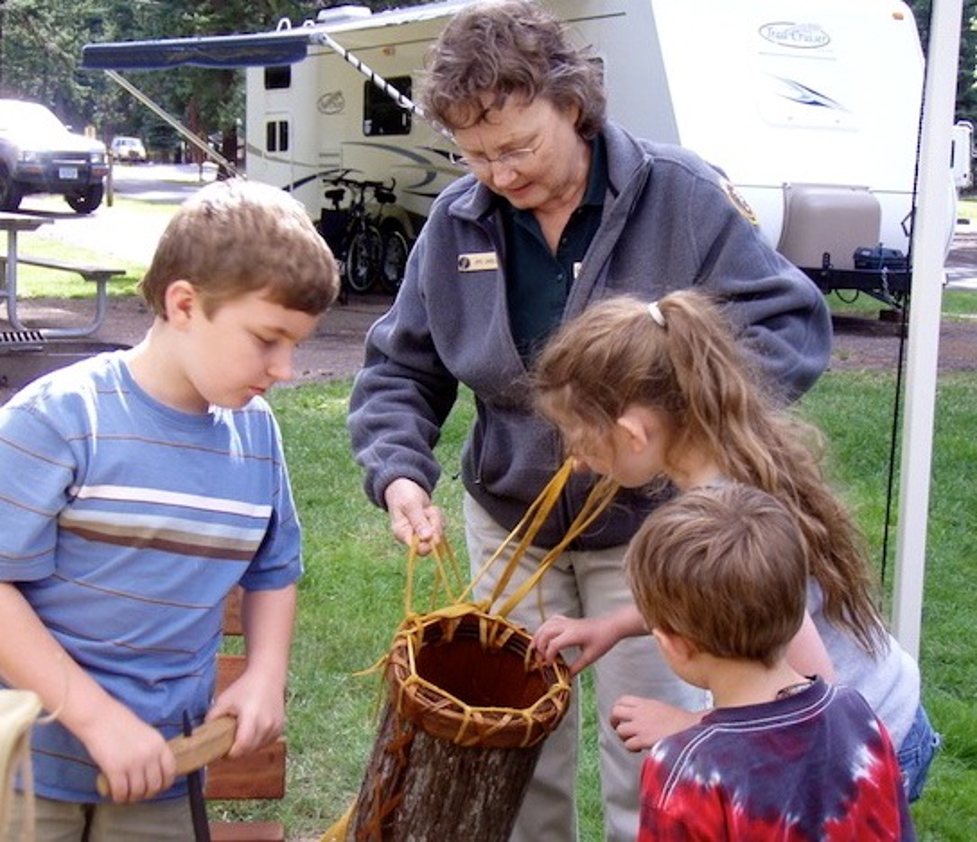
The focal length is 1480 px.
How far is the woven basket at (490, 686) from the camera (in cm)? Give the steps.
Endpoints: (385, 677), (570, 678)
True size ~ 29.2 cm
Size in pixels = sqrt((570 - 385)**2 + (678 - 677)**2) = 185 px
Distance = focal length * true size / size in pixels = 1480 * 29.2 / 185 = 233.6 cm
